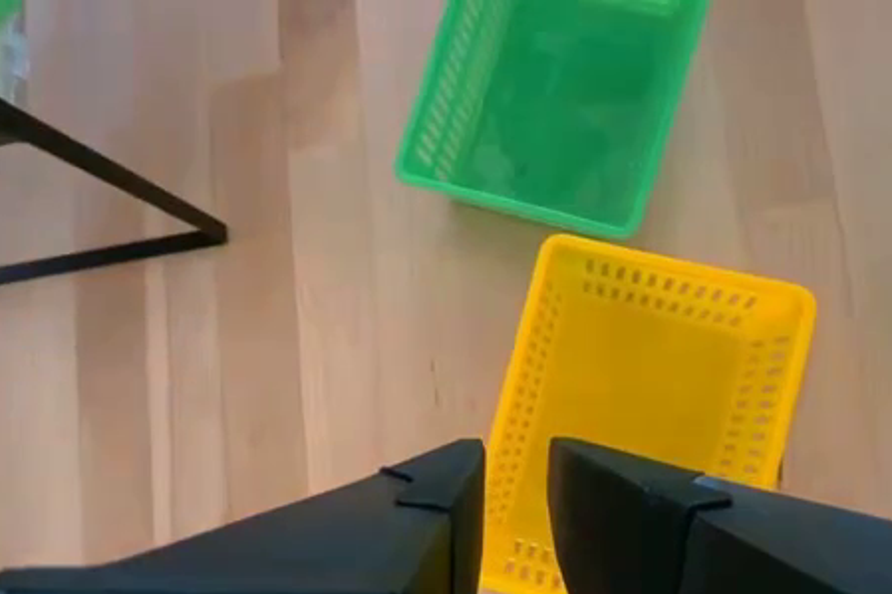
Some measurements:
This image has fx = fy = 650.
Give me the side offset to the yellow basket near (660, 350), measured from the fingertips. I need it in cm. right 9cm
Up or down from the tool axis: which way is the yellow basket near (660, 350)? down
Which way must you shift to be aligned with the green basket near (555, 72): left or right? right
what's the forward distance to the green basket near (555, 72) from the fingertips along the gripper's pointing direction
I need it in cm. 29cm
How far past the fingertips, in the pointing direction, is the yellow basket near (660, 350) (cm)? 21cm
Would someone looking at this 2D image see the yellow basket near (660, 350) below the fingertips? no
